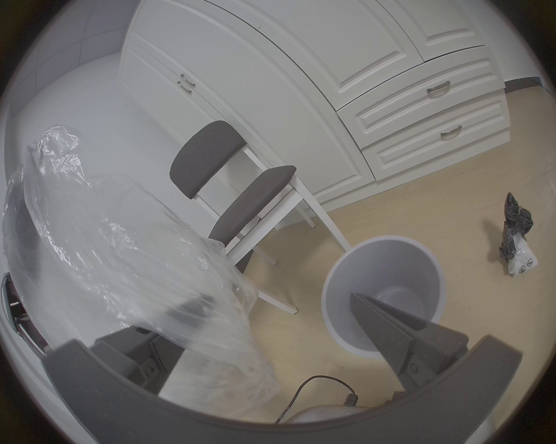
1. What's the depth of the spot at (267, 164) in this frame?
29.8 inches
2. Is the spot at (413, 210) more than 10 inches from where the picture was taken?
Yep
3. The spot at (315, 114) closer than 38 inches to the lens?
Yep
4. Estimate how far from the lens the spot at (307, 339) is.
17.8 inches
5. From the camera's point of view, is the spot at (359, 124) or the spot at (209, 230) farther away?
The spot at (209, 230)
